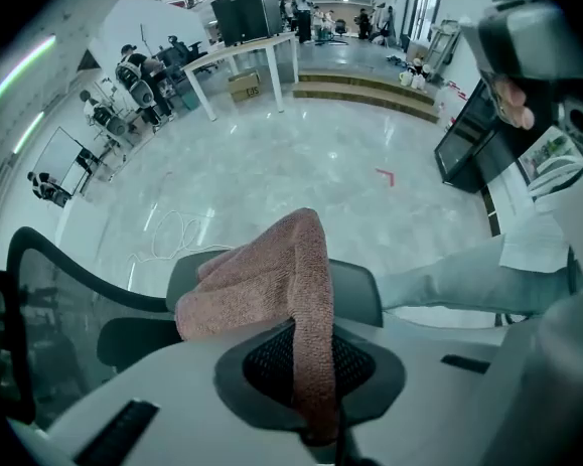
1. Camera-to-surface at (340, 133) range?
119.0 centimeters
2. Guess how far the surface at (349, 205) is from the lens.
93.0 centimeters
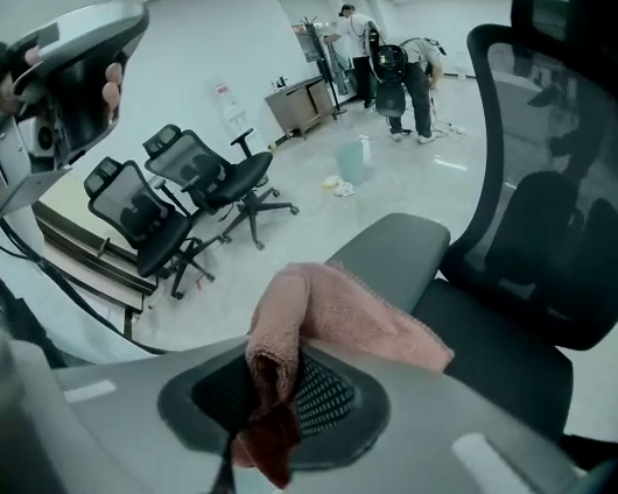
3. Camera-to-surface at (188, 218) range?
107.2 centimeters
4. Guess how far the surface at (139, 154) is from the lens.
136.6 centimeters
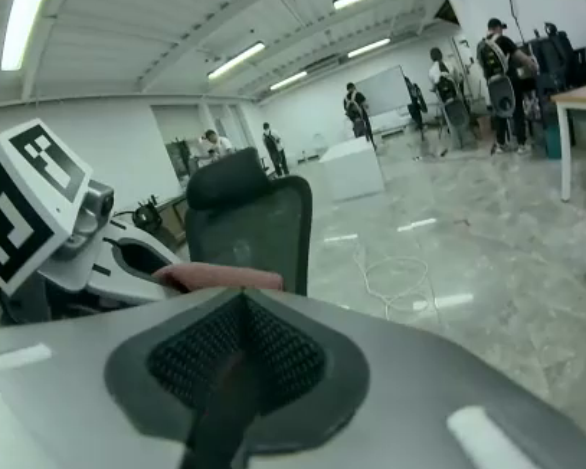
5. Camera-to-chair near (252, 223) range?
69.4 centimeters
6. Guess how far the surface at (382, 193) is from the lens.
274.6 centimeters
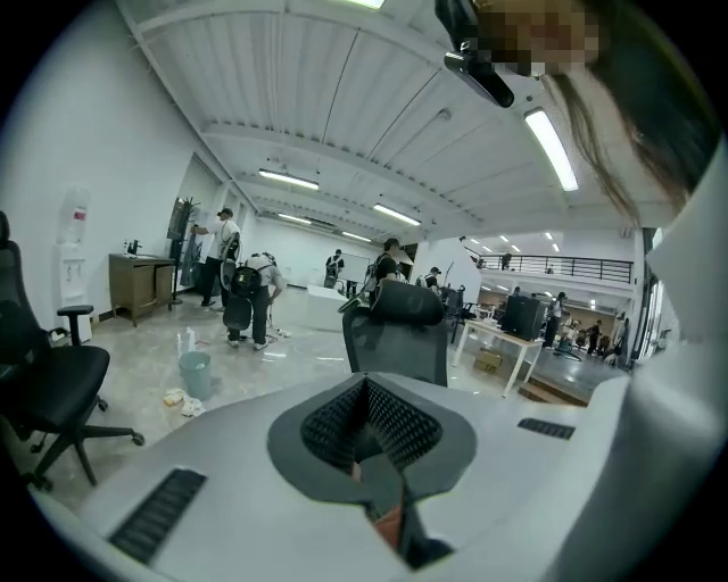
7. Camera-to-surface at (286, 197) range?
431.8 centimeters
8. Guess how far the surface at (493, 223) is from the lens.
314.8 centimeters
